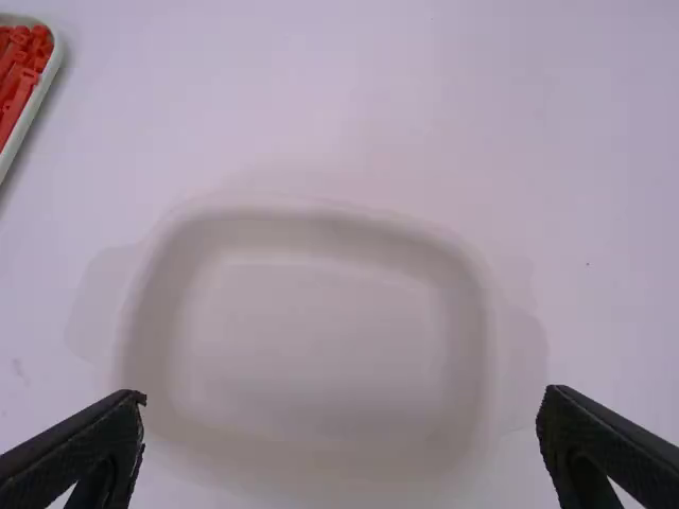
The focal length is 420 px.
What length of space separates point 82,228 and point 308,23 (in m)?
0.230

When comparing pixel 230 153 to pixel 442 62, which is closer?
pixel 230 153

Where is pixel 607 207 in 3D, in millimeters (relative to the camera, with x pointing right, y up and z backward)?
(184, 36, -285)

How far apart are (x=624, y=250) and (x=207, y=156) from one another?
288 mm

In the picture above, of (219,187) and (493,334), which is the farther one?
(219,187)

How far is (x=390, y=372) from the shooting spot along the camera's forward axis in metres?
0.238

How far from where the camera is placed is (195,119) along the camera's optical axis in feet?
0.971

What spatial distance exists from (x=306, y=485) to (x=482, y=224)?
7.44 inches

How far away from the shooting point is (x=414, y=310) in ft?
0.822

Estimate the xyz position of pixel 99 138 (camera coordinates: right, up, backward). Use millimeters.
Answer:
(-168, 84, -287)

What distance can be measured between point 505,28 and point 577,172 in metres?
0.140

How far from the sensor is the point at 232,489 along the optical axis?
21.8cm

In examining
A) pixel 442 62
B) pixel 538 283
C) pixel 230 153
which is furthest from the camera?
pixel 442 62

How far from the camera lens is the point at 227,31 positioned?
1.068 ft

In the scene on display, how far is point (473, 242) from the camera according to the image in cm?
27.2

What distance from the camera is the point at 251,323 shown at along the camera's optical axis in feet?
0.805

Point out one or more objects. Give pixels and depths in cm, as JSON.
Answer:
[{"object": "shallow white dish", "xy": [483, 276], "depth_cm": 22.0}, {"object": "tray", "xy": [37, 89], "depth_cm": 28.3}]

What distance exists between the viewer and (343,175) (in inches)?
11.23
